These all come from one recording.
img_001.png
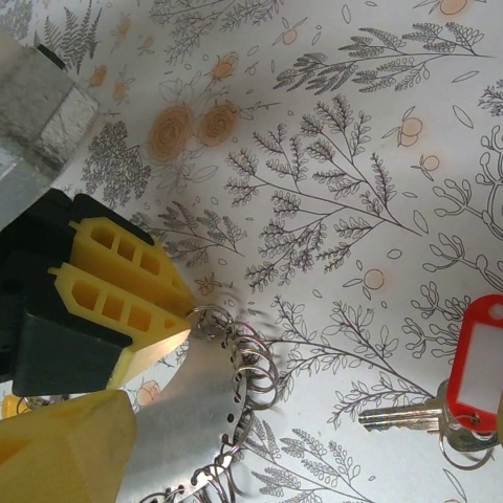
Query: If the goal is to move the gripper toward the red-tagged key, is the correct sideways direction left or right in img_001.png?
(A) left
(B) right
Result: B
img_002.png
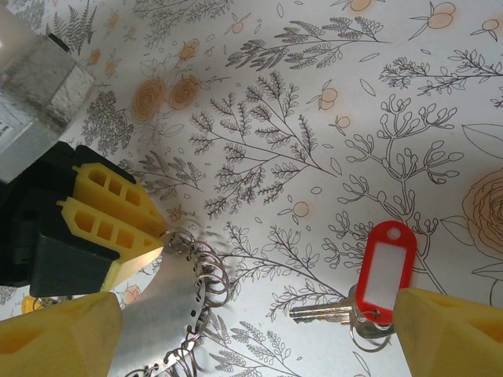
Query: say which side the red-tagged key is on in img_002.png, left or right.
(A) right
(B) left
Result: A
